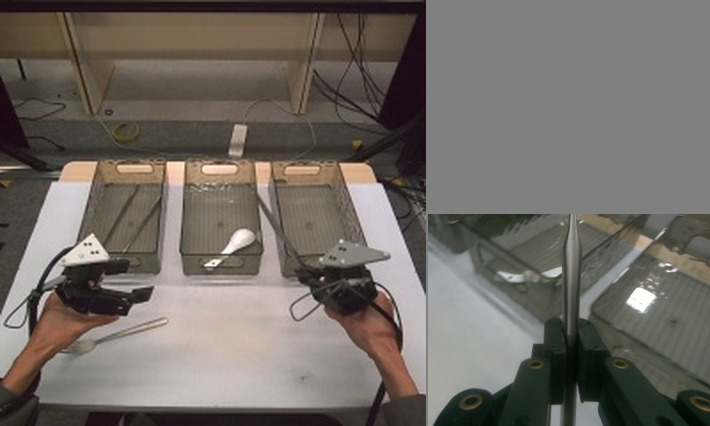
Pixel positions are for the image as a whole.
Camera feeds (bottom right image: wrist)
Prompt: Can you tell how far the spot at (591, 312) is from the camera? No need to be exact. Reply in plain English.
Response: It's 16 centimetres away.

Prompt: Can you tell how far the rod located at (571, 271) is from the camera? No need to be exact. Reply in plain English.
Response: It's 8 centimetres away.

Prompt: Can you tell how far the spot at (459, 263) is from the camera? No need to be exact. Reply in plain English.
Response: It's 28 centimetres away.

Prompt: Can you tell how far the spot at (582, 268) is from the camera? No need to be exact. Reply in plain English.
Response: It's 22 centimetres away.

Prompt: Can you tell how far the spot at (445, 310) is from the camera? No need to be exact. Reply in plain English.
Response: It's 23 centimetres away.

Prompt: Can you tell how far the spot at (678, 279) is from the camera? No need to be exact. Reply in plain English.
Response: It's 33 centimetres away.

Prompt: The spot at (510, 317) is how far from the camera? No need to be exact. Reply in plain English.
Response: The depth is 24 centimetres.

